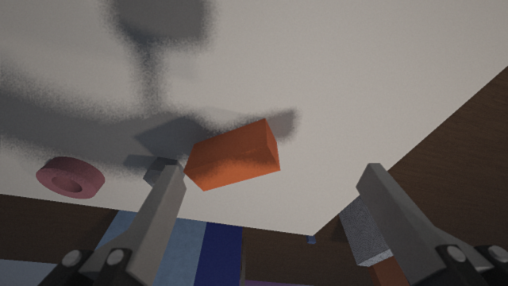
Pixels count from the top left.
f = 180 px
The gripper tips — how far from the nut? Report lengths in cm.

15.4 cm

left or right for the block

left

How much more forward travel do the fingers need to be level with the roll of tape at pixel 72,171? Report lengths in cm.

7.4 cm

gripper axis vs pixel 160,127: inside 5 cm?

no

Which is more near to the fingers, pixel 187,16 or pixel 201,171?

pixel 201,171

